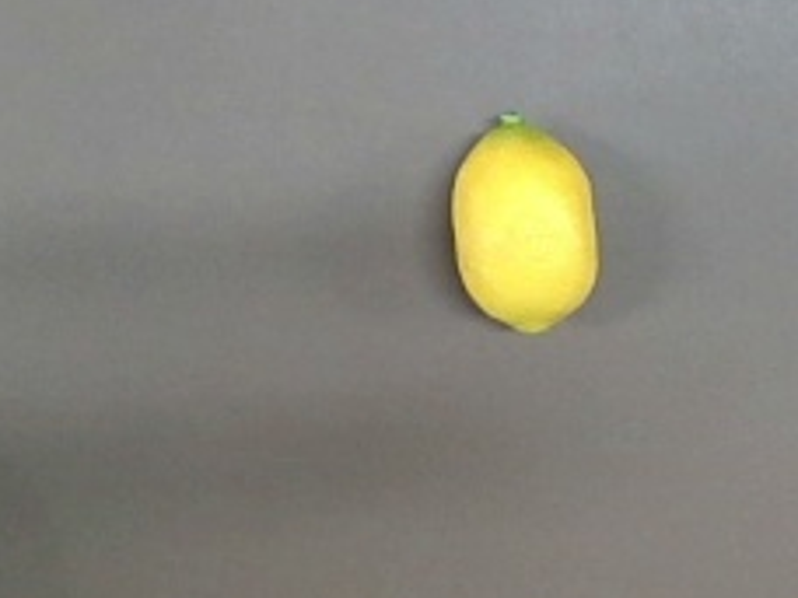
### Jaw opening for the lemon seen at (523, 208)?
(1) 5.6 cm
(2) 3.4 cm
(1) 5.6 cm

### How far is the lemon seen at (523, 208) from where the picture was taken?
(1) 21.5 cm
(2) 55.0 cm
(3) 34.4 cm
(2) 55.0 cm

